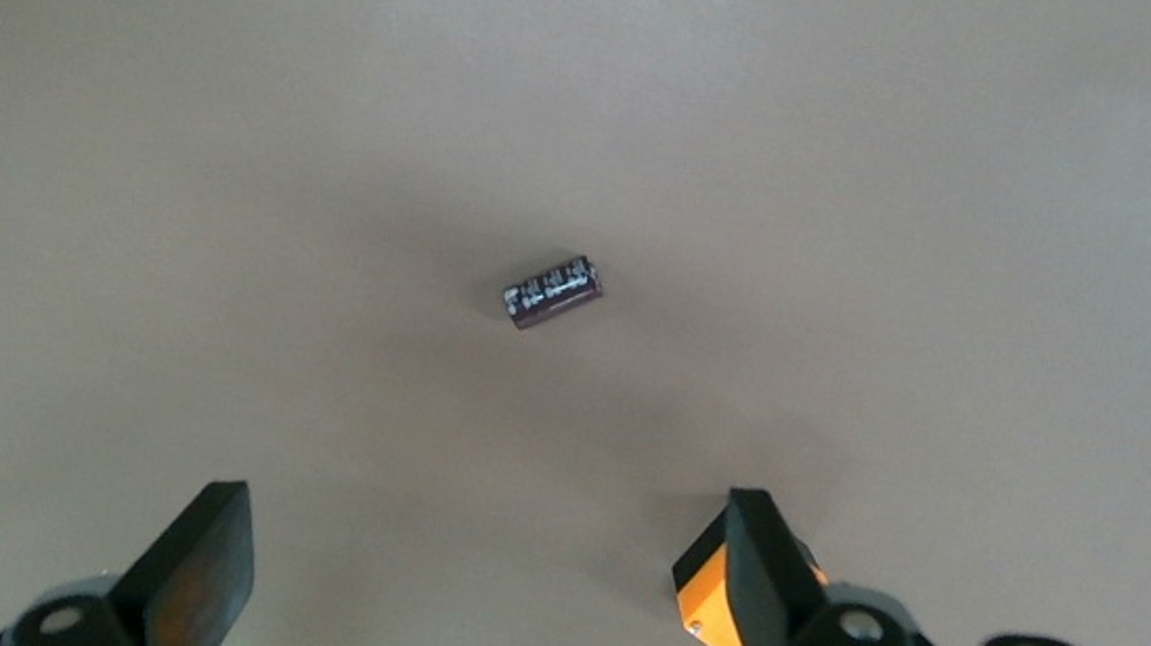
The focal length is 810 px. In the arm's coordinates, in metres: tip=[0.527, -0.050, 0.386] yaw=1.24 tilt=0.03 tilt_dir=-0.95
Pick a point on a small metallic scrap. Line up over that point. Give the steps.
Small metallic scrap: pixel (571, 284)
Going straight down, the gripper lands at: (538, 220)
Offset right in the image ≈ 0.022 m
Offset up in the image ≈ -0.039 m
Image right, in the arm's axes = (cos(yaw), sin(yaw)) = (cos(1.24), sin(1.24)) = (0.325, 0.946)
Image up, in the arm's axes = (-sin(yaw), cos(yaw)) = (-0.946, 0.325)
Move = offset right × image right + offset up × image up = 0.022 × (0.325, 0.946) + (-0.039) × (-0.946, 0.325) = (0.044, 0.008) m
New position = tip + move = (0.527, -0.050) + (0.044, 0.008) = (0.571, -0.042) m
Distance to move = √(0.044² + 0.008²) = 0.045 m
Lined up to begin with (within 0.02 m)? 0.045 ≥ 0.02, so no
